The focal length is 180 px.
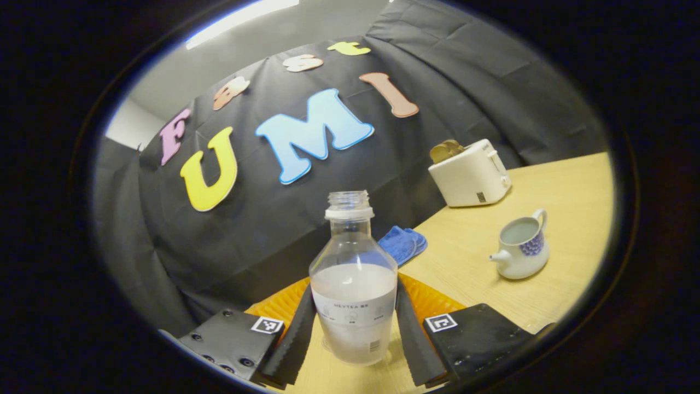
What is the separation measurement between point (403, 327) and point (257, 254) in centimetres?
62.2

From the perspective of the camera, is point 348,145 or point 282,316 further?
point 348,145

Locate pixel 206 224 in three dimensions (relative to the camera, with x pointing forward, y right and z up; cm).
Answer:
(52.9, -59.1, -11.7)

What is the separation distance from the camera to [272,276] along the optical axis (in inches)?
21.66

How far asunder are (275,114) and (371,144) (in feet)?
1.358

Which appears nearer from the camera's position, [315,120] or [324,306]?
[324,306]

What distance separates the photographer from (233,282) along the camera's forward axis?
1.735 feet

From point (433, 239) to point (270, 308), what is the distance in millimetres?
455

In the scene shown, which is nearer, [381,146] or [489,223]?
[489,223]

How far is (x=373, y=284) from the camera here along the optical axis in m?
0.090

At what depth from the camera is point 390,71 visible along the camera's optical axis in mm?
647

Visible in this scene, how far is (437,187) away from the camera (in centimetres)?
62.4

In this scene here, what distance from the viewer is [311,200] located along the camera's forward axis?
57.8 centimetres

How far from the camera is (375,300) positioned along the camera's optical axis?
8.6 centimetres

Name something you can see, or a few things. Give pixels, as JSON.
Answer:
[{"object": "open teapot", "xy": [521, 244]}]

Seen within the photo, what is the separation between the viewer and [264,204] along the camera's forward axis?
1.840ft

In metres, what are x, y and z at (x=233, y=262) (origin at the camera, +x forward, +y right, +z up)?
(0.535, -0.461, -0.281)

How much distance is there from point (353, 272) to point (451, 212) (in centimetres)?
55.8
